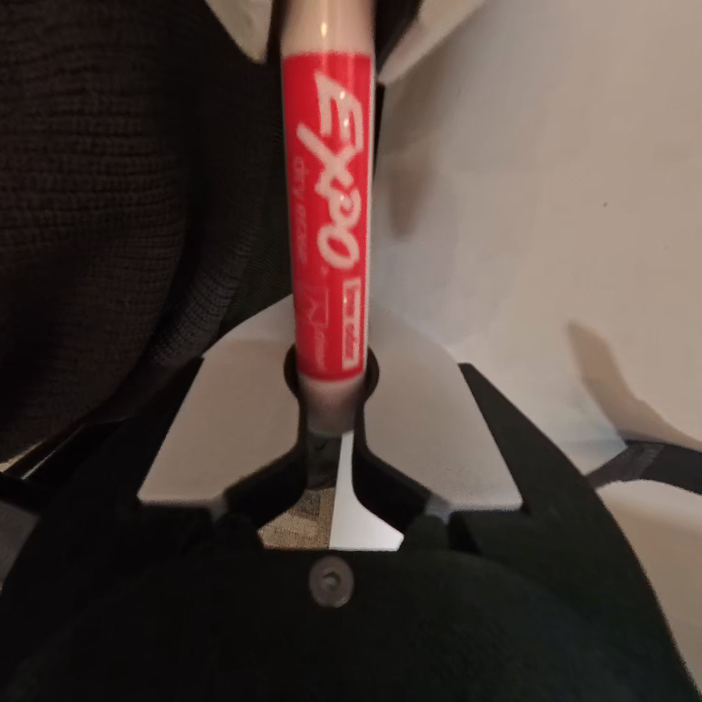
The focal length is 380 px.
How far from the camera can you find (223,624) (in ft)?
0.159

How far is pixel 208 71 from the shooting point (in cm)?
13.9

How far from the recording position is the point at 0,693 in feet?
0.149

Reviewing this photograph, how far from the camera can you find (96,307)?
157mm

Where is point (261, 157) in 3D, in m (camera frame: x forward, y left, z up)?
(0.170, 0.043, 0.093)

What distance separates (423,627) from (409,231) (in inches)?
5.44

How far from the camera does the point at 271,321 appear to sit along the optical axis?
0.359 feet

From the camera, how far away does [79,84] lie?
11.1 centimetres

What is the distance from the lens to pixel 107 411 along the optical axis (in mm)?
239

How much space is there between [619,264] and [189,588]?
17.2 cm

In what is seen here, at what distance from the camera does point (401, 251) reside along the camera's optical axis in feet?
0.533

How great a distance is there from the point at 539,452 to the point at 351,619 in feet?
0.156

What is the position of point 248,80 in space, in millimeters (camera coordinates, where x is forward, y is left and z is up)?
(149, 44, 116)

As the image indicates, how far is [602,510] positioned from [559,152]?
0.406 feet

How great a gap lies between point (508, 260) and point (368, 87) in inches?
4.48

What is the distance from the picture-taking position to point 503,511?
0.221ft

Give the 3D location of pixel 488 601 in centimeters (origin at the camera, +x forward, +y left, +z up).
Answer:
(5.3, -1.8, -3.2)

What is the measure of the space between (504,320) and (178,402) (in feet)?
0.455
